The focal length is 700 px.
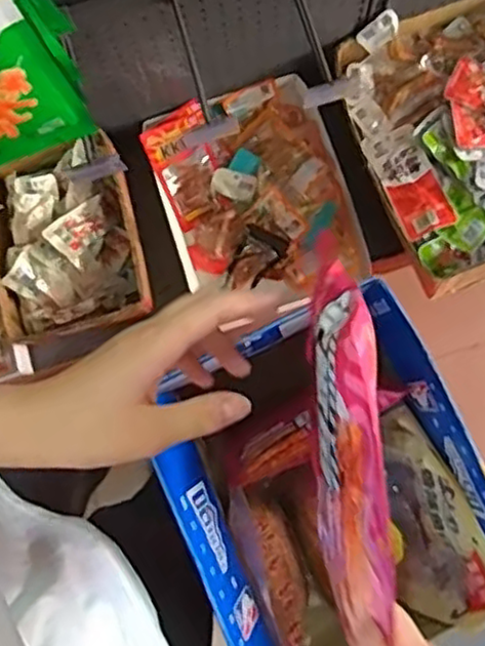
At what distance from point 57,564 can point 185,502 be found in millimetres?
114

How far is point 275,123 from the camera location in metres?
1.15

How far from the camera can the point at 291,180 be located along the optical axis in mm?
1113

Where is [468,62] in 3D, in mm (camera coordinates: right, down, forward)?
(371, -430, 1090)

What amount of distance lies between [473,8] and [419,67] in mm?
130

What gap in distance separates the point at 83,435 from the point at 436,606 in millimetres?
478

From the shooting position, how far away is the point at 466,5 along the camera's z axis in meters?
1.06

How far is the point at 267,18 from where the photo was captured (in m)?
0.94

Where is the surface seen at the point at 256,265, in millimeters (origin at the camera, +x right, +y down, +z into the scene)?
(24, -99, 1133)

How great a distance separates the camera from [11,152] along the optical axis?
66.4cm

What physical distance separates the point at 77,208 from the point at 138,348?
31.70 inches

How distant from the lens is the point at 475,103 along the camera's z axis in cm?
106.8

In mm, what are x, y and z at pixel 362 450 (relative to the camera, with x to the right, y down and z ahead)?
(54, 54, 322)

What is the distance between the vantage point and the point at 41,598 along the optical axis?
0.48m

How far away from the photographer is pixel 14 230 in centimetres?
110.7

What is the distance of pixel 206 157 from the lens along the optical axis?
44.31 inches
